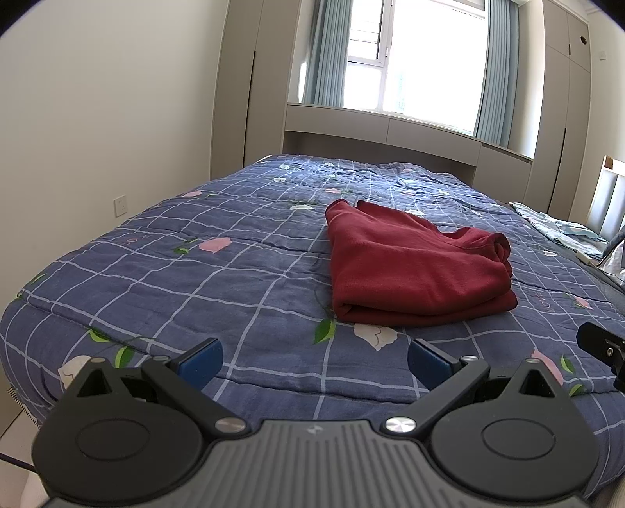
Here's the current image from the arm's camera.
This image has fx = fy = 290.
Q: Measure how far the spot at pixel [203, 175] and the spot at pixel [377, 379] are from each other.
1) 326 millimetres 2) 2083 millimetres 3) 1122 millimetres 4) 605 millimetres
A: 2
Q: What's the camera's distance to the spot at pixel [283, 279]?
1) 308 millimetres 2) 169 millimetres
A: 1
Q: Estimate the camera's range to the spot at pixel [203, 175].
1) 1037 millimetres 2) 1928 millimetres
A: 2
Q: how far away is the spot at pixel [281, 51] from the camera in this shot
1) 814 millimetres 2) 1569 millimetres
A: 2
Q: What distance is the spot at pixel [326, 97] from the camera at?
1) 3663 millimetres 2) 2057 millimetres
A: 2
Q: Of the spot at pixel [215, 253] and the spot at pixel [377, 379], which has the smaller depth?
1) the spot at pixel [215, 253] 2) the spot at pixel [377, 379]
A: 2
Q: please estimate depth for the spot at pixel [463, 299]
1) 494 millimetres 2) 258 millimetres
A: 2
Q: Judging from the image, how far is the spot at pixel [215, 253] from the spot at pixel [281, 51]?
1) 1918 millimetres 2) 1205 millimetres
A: 1
